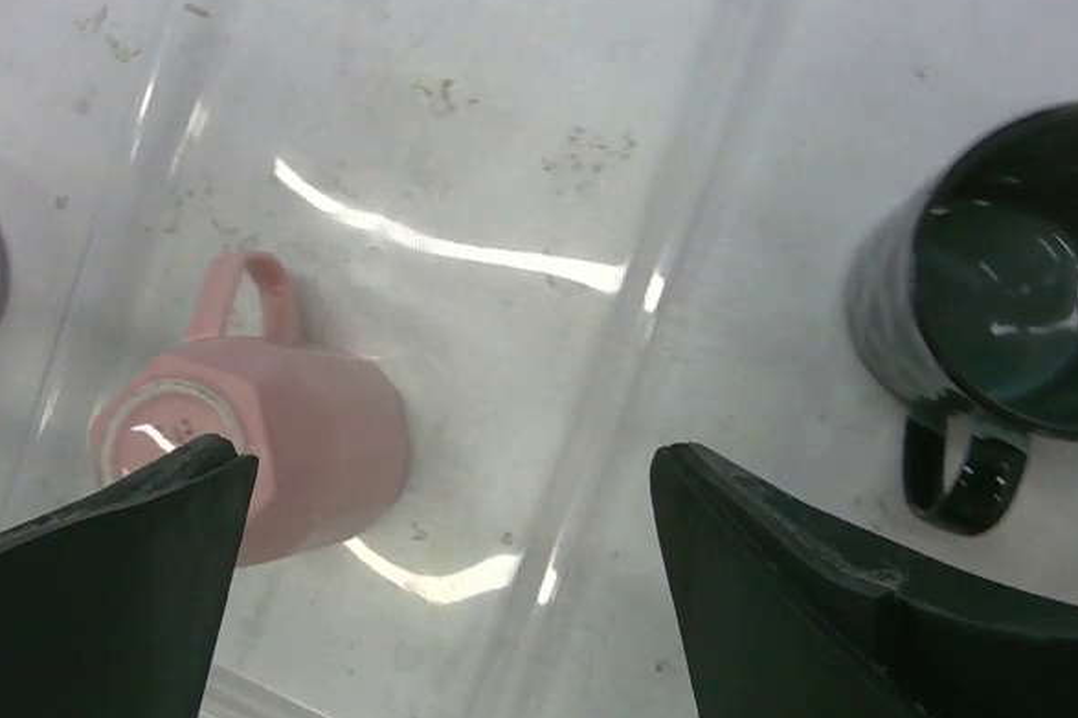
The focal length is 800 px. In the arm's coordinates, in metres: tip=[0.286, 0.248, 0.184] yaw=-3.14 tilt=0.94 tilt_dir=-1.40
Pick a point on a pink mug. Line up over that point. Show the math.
Pink mug: at (298, 401)
Spot straight below the gripper: (550, 421)
Error right in the picture ~ -0.069 m
Error up in the picture ~ 0.008 m
Picture right, in the arm's axes = (cos(yaw), sin(yaw)) = (cos(-3.14), sin(-3.14)) = (-1.000, -0.002)
Picture up, in the arm's axes = (-sin(yaw), cos(yaw)) = (0.002, -1.000)
Move = error right * picture right + error up * picture up = -0.069 * (-1.000, -0.002) + 0.008 * (0.002, -1.000) = (0.069, -0.008) m
Goal = tip + move = (0.286, 0.248) + (0.069, -0.008) = (0.355, 0.240) m
Distance to move = sqrt(0.069**2 + (-0.008)**2) = 0.069 m
Lined up to begin with (within 0.02 m)? 0.069 >= 0.02, so no
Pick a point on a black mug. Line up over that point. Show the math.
Black mug: at (1049, 278)
Spot straight below the gripper: (550, 421)
Error right in the picture ~ 0.179 m
Error up in the picture ~ 0.053 m
Picture right, in the arm's axes = (cos(yaw), sin(yaw)) = (cos(-3.14), sin(-3.14)) = (-1.000, -0.002)
Picture up, in the arm's axes = (-sin(yaw), cos(yaw)) = (0.002, -1.000)
Move = error right * picture right + error up * picture up = 0.179 * (-1.000, -0.002) + 0.053 * (0.002, -1.000) = (-0.179, -0.053) m
Goal = tip + move = (0.286, 0.248) + (-0.179, -0.053) = (0.107, 0.195) m
Distance to move = sqrt((-0.179)**2 + (-0.053)**2) = 0.187 m
Lined up to begin with (within 0.02 m)? 0.187 >= 0.02, so no
